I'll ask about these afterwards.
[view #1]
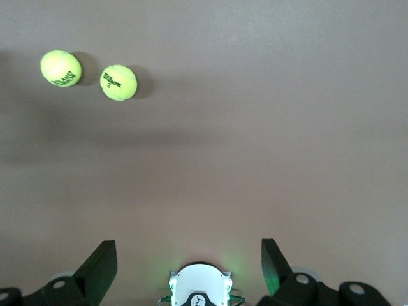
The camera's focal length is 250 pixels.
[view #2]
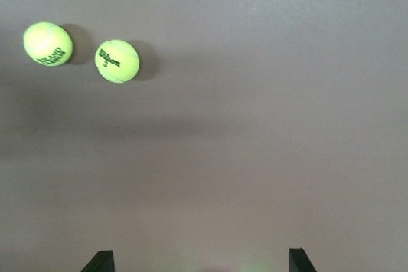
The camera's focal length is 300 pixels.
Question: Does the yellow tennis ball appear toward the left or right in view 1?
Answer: left

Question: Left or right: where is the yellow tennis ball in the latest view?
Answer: left

